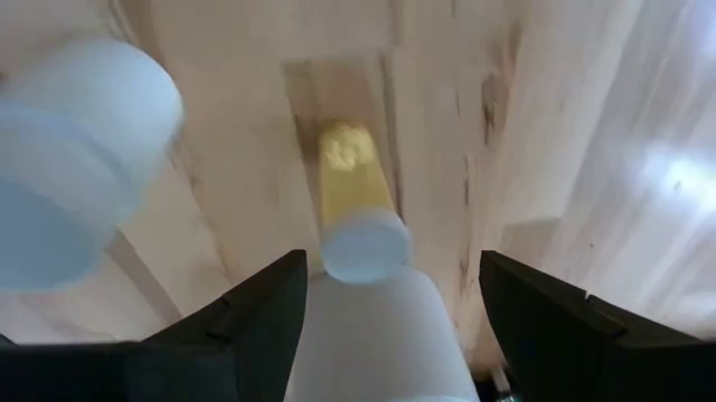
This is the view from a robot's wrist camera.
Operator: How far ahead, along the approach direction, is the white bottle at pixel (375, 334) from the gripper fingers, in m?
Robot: 0.043 m
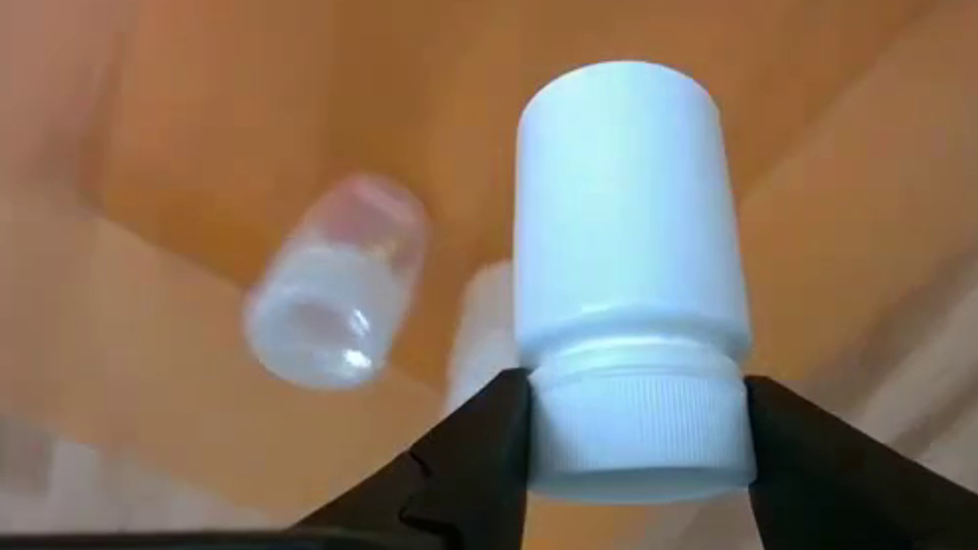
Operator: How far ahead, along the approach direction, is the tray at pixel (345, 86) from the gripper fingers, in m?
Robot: 0.104 m
